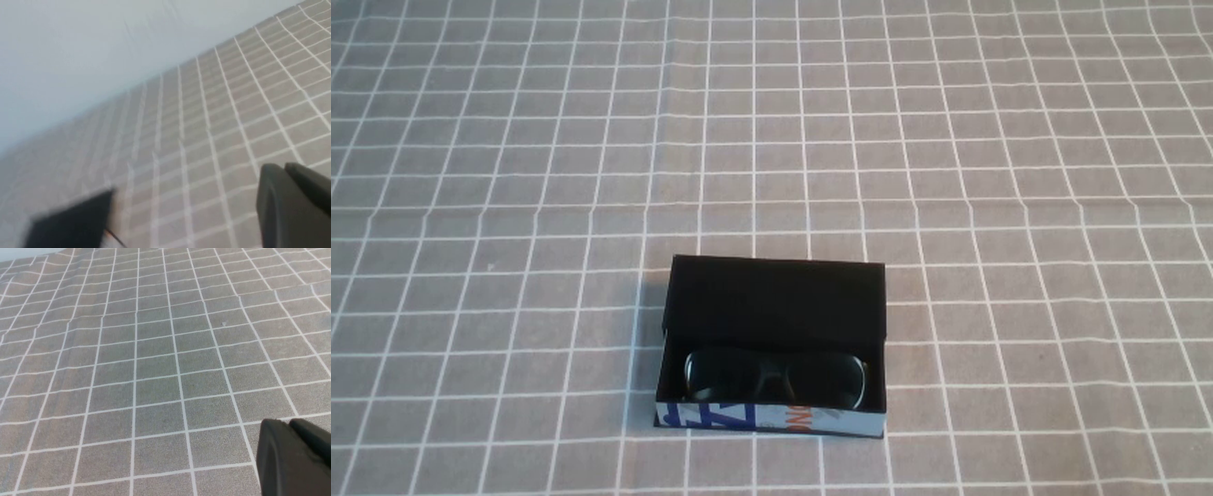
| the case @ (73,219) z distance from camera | 0.515 m |
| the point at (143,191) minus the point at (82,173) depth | -0.147 m |
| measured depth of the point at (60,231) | 0.506 m |
